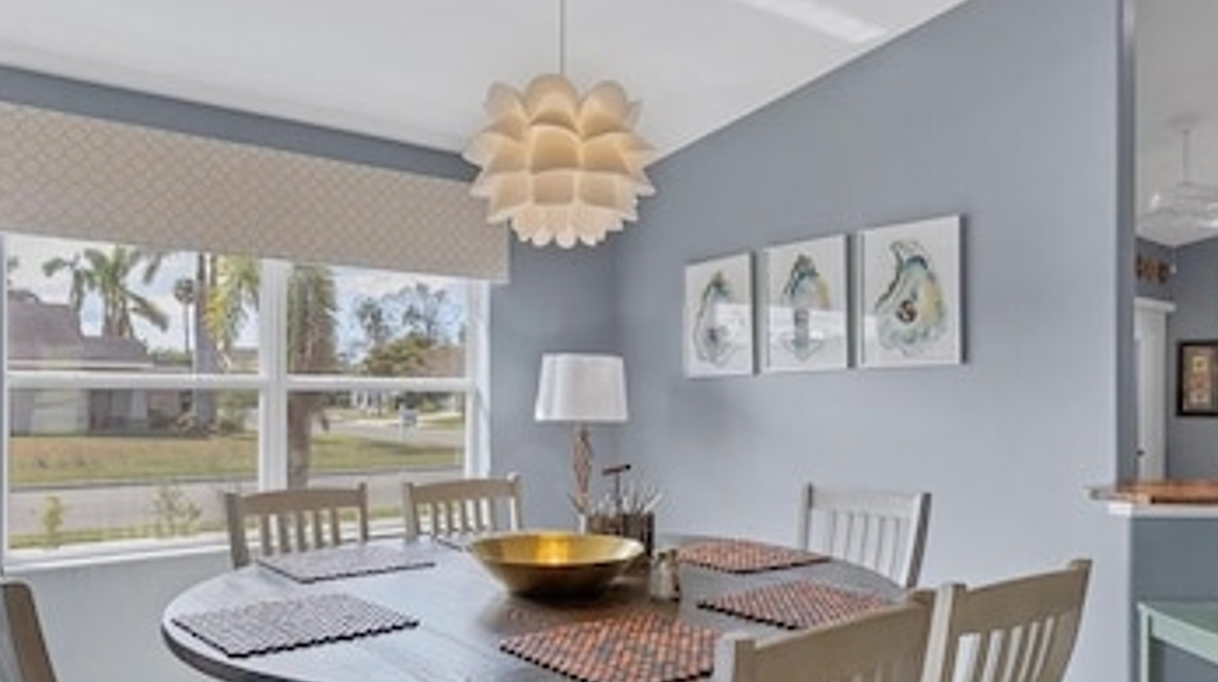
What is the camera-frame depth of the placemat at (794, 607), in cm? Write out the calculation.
Edge pixels: (697, 604), (890, 604)
True size across the view ≈ 38.5 cm
Size in the image = 890 − 697 = 193 px
Focal length ≈ 950 px
Distance = focal length × true size ÷ size in the image = 950 × 38.5 ÷ 193 = 189.5 cm
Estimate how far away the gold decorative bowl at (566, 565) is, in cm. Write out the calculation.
Edge pixels: (470, 551), (644, 551)
True size across the view ≈ 36.5 cm
Size in the image = 644 − 470 = 174 px
Distance = focal length × true size ÷ size in the image = 950 × 36.5 ÷ 174 = 199.3 cm
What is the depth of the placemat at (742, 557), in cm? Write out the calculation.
Edge pixels: (676, 549), (825, 559)
True size across the view ≈ 37.8 cm
Size in the image = √((825 − 676)² + (559 − 549)²) = 149 px
Distance = focal length × true size ÷ size in the image = 950 × 37.8 ÷ 149 = 241.0 cm
